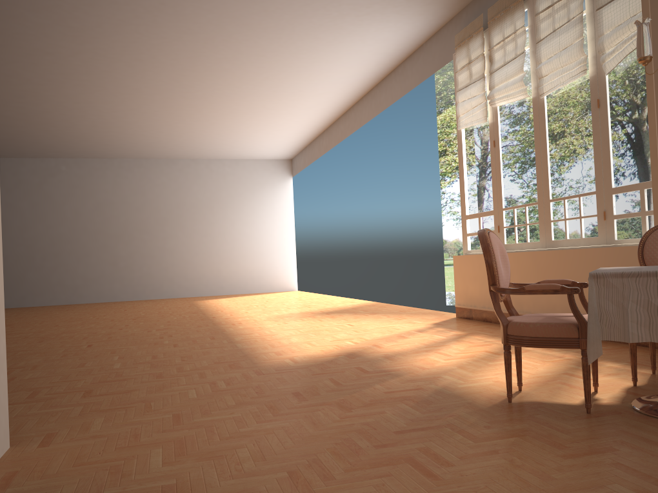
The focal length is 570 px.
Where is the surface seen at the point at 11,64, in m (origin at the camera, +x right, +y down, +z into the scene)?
(-4.79, -2.74, 8.66)

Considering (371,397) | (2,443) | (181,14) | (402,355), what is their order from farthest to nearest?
(181,14), (402,355), (371,397), (2,443)

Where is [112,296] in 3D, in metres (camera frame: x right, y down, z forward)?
(-6.01, 1.38, 15.86)

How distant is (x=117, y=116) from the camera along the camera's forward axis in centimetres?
1176

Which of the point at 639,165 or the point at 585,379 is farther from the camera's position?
the point at 639,165

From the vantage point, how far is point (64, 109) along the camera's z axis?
1108 cm

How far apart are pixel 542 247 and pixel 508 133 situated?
4.61ft

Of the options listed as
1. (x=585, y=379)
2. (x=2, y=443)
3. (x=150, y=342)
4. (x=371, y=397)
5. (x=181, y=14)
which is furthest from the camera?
(x=181, y=14)

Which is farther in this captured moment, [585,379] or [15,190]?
[15,190]

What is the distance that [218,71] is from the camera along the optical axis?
9369mm

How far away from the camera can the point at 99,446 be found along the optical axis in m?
2.57

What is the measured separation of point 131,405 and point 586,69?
15.3ft

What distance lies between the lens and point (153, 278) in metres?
16.2

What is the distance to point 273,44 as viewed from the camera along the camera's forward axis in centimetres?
837

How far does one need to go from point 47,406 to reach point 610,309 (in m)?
3.14

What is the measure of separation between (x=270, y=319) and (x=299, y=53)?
4.06m

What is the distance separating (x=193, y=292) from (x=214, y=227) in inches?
77.9

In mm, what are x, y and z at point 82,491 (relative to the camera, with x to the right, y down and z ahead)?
(-884, 878, 2038)

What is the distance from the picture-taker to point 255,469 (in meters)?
2.18

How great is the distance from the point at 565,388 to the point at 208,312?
7.80 m

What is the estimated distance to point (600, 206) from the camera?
16.8 ft

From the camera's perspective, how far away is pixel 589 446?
2.26m

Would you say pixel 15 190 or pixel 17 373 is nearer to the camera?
pixel 17 373
